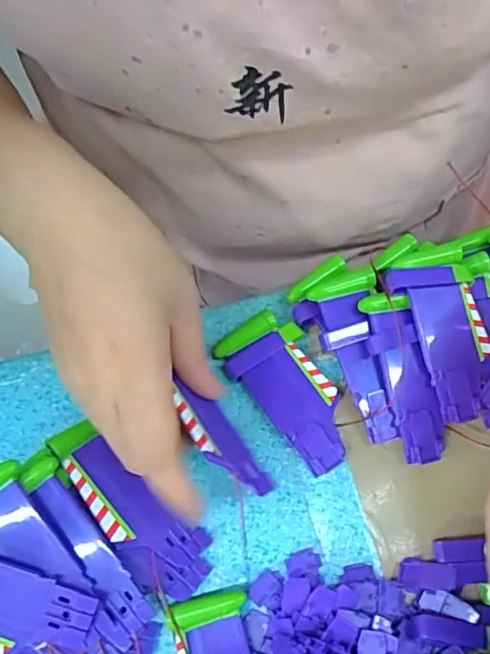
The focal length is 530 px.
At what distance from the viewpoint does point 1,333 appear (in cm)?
72.5

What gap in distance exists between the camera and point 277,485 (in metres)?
0.27

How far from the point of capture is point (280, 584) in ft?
0.81

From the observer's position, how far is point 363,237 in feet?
1.17

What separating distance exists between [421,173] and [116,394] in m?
0.23

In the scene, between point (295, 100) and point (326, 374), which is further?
point (326, 374)

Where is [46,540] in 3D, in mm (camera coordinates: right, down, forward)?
(-90, 97, 239)

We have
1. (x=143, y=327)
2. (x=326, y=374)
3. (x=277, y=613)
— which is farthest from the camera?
(x=326, y=374)

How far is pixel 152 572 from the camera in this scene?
245 millimetres

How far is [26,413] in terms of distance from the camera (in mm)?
289

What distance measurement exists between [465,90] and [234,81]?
0.454ft

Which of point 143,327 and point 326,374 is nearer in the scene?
point 143,327

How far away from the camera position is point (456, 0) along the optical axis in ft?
0.68

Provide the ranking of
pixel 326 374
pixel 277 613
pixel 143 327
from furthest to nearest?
pixel 326 374 → pixel 277 613 → pixel 143 327

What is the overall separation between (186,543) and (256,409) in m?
0.08

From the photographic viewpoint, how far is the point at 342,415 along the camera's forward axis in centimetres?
28.7

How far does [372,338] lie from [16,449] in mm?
195

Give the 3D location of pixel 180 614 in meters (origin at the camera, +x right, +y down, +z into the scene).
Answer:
(-0.030, 0.135, 0.240)

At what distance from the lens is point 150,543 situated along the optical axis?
0.25 meters

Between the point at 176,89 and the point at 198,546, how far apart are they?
0.21m

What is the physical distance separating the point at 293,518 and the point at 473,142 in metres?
0.25

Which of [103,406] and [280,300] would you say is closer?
[103,406]

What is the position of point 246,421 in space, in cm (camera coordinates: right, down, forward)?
(0.1, 5.2, 28.5)
